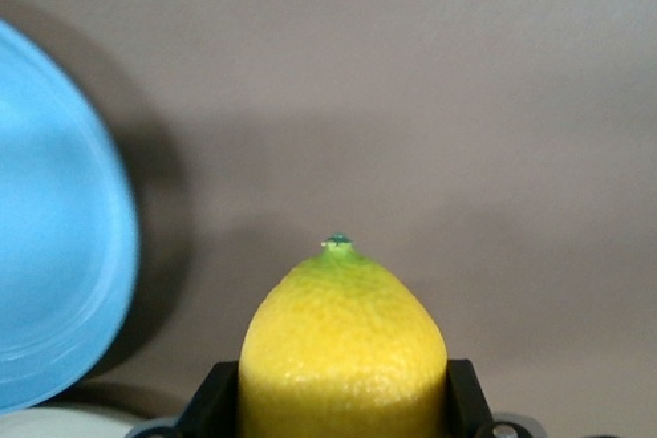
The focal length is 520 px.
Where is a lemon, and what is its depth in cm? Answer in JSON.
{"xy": [343, 361], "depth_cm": 12.3}
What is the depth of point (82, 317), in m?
0.23
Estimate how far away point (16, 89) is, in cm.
20.6
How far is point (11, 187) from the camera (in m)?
0.22
